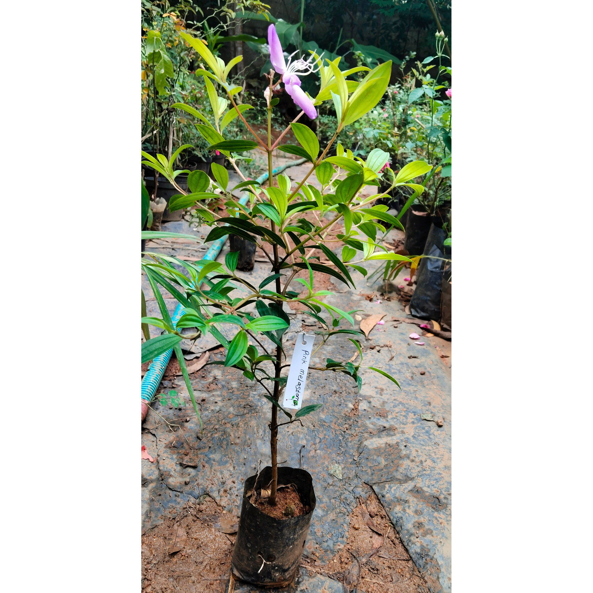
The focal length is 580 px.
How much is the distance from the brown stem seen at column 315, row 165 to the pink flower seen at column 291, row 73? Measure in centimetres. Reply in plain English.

It's about 10.6 cm.

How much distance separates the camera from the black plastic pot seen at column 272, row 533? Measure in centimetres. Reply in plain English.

It's about 90.9 cm away.

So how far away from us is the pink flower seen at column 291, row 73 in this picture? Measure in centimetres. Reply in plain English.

The depth is 66.5 cm.

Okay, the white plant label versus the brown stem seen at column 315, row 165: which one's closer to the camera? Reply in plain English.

The nearer one is the brown stem.

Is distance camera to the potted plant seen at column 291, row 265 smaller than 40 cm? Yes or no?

no

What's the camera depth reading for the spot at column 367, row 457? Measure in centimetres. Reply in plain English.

That's 126.9 cm.

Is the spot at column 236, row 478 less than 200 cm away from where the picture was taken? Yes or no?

yes

